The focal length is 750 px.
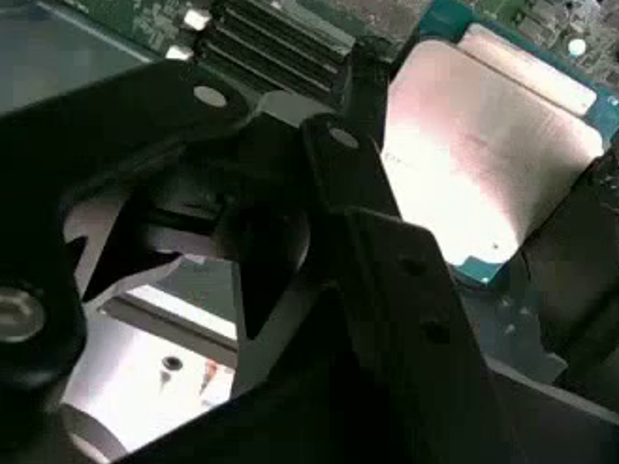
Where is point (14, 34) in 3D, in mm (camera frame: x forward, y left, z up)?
(296, 111, 75)

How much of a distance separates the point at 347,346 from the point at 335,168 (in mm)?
29

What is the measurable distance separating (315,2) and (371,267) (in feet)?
0.935

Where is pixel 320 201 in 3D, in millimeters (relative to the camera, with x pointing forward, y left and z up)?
(95, -2, 4)

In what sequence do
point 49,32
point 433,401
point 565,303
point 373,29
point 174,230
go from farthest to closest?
point 373,29 > point 49,32 > point 565,303 > point 174,230 > point 433,401

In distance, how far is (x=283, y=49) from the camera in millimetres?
362

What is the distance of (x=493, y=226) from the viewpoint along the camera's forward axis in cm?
15.1

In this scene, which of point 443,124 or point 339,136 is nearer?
point 339,136

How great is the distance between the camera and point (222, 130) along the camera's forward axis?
10.3 cm

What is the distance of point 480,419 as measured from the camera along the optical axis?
0.070 metres

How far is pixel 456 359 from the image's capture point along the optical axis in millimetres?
75

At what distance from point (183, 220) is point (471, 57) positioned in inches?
2.38

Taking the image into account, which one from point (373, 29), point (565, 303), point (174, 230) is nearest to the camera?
point (174, 230)

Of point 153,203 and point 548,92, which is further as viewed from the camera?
point 548,92

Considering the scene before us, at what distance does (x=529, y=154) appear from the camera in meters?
0.140

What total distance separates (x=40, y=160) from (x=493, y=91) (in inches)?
3.18

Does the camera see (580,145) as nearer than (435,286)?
No

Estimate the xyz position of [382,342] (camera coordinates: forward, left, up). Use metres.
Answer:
(0.074, -0.007, -0.011)

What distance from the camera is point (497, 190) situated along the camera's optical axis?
0.146 m

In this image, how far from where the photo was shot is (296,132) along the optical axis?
4.48 inches

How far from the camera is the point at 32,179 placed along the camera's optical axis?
0.269ft

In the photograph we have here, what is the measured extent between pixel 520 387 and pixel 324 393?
0.024m
